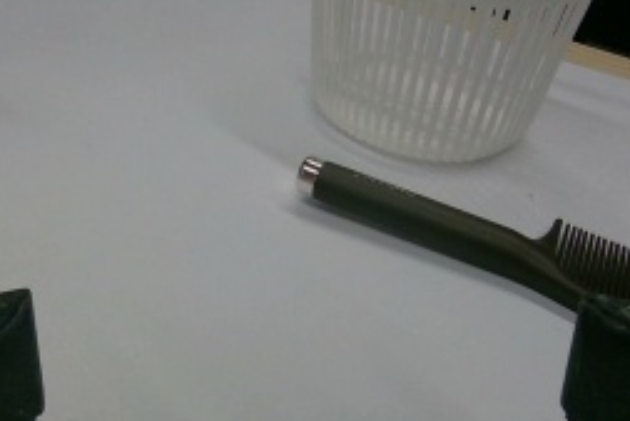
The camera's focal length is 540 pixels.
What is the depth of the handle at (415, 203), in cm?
23.1
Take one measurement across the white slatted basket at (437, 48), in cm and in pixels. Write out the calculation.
Real size ≈ 11.9 cm
Edges: (315, 69), (556, 69)
Size in the image = 556 - 315 = 241 px
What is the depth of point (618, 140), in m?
0.302
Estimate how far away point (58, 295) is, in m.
0.223
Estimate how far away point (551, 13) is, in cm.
22.7
